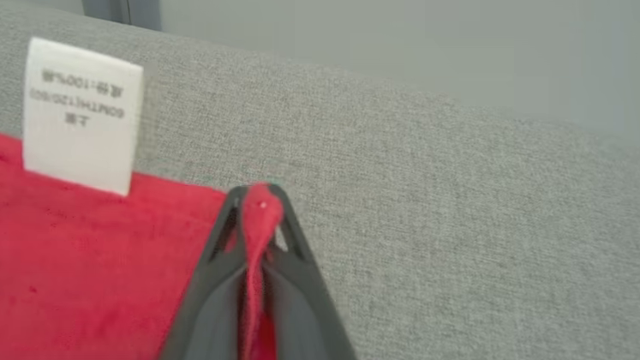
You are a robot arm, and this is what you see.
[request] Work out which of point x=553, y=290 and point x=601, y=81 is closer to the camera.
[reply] Should be point x=553, y=290.
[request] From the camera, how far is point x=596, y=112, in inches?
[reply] Point x=596, y=112 sits about 23.2 inches away.
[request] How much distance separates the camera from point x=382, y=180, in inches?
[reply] The camera is 8.2 inches from point x=382, y=180.
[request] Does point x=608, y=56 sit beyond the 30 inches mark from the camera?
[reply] no
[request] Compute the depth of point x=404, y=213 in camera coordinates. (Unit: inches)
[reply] I'd estimate 7.9 inches.
